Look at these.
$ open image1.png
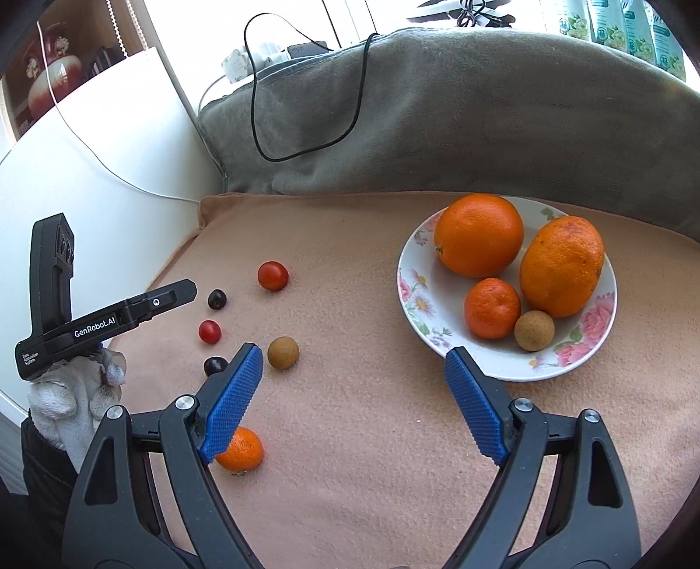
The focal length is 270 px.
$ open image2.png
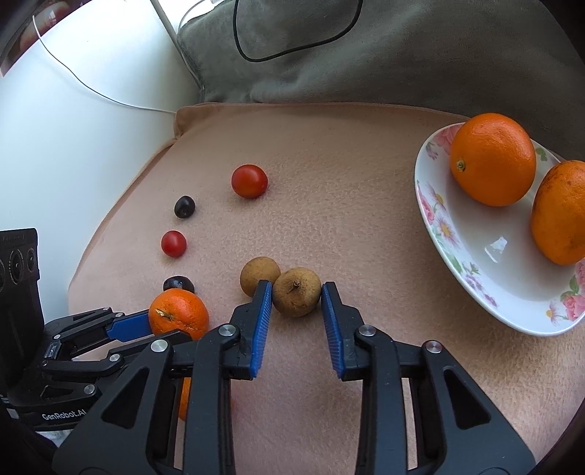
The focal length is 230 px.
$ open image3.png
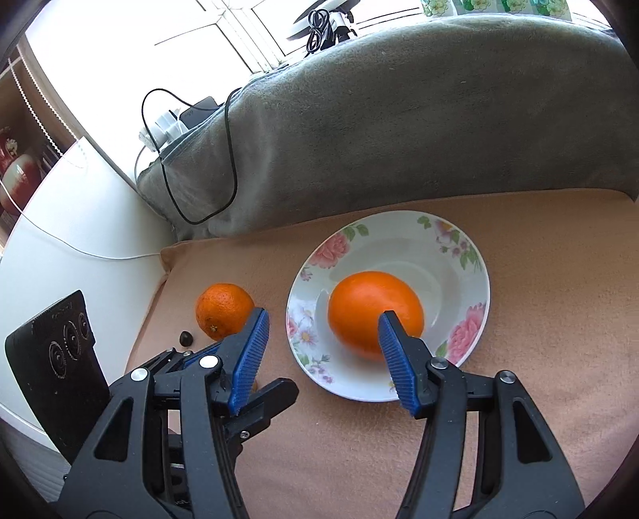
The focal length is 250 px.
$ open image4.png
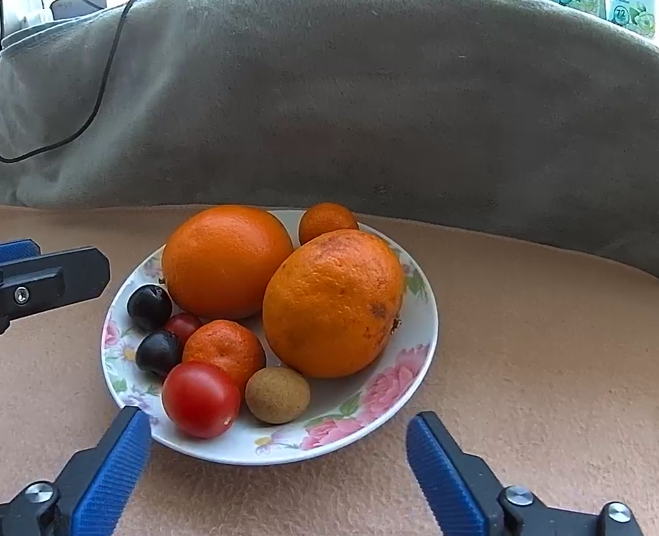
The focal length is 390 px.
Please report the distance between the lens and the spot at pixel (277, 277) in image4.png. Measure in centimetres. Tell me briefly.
Roughly 16.9 cm.

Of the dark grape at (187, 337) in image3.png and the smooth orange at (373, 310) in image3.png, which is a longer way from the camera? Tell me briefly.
The dark grape sits farther back.

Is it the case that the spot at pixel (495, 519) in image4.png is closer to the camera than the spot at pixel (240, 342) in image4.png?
yes

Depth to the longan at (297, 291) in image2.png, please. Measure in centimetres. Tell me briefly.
Its depth is about 11.3 cm.

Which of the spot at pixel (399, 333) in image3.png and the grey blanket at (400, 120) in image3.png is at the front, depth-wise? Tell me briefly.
The spot at pixel (399, 333) in image3.png is nearer the lens.

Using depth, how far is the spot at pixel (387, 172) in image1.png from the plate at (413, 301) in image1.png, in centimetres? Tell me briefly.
Best guess: 15.8 cm.

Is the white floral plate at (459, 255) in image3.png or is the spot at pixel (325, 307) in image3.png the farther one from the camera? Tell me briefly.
I'd go with the spot at pixel (325, 307) in image3.png.

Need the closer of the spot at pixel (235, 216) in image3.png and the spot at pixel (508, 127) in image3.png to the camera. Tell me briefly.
The spot at pixel (508, 127) in image3.png, I think.

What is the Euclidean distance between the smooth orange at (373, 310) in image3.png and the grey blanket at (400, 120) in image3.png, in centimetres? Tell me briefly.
Best guess: 15.0 cm.

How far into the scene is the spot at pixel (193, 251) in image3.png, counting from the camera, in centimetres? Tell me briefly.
Somewhere near 46.2 cm.

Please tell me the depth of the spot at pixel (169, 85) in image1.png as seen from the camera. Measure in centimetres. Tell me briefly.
About 30.6 cm.

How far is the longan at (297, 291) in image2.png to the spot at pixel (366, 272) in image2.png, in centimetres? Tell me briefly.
~4.6 cm

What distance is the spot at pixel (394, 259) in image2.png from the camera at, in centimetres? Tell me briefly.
Estimated at 12.9 cm.

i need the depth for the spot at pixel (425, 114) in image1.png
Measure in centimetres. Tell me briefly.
It's 20.5 cm away.

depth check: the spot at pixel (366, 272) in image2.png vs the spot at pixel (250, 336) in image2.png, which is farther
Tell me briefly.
the spot at pixel (366, 272) in image2.png

